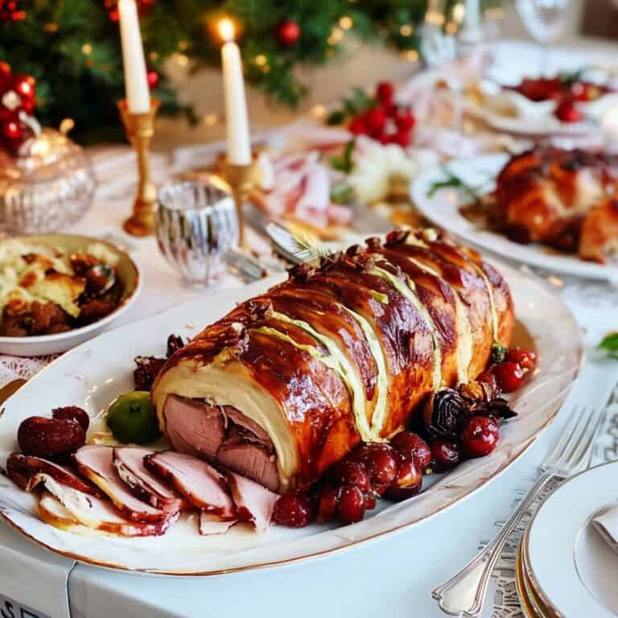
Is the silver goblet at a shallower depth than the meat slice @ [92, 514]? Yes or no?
No.
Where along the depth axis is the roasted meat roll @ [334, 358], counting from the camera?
Around 836 mm.
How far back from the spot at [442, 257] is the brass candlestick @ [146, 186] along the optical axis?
Around 296 mm.
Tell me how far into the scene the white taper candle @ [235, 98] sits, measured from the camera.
Around 1140 mm.
